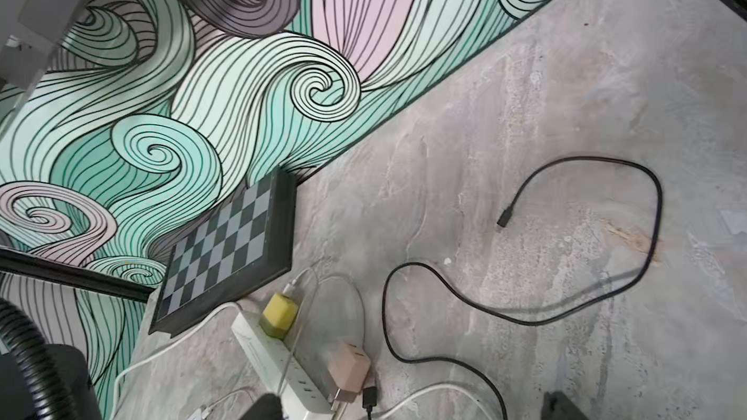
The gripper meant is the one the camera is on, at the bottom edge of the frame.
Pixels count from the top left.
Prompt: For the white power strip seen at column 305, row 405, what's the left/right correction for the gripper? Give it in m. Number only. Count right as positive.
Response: -0.104

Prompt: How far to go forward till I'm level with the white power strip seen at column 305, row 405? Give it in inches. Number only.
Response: 7.1

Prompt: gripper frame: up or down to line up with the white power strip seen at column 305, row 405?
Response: down

